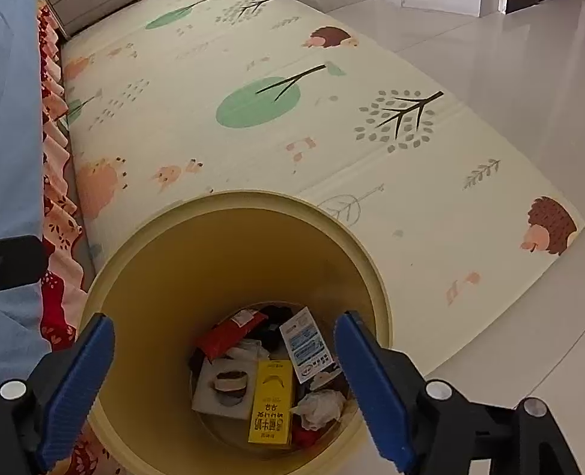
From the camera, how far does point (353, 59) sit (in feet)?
2.862

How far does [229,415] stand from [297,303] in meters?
0.190

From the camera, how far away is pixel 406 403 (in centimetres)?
7.7

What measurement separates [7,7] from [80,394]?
116.1 cm

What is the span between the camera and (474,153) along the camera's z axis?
2.224 feet

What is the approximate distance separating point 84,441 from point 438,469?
0.394m

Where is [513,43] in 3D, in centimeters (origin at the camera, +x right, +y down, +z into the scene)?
(71.1, -56.5, 86.8)

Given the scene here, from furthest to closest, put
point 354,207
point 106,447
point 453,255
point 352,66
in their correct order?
1. point 352,66
2. point 354,207
3. point 453,255
4. point 106,447

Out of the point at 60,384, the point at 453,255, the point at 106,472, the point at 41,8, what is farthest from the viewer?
the point at 41,8

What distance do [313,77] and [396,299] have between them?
22.80 inches

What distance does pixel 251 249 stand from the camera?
16.96 inches

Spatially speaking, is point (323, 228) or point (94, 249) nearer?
point (323, 228)

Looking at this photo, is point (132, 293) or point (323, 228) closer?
point (323, 228)

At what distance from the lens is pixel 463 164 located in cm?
66.9

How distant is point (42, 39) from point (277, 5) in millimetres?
824

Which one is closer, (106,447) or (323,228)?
(106,447)

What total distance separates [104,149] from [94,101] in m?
0.272

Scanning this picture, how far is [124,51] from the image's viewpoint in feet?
3.642

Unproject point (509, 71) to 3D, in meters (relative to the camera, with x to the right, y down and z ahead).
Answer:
(0.612, -0.428, 0.804)

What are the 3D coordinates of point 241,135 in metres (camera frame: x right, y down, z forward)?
(-0.107, -0.222, 0.779)

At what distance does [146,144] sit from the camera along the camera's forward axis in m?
0.812

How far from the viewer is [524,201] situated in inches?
23.97

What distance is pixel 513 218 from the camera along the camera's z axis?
23.43 inches
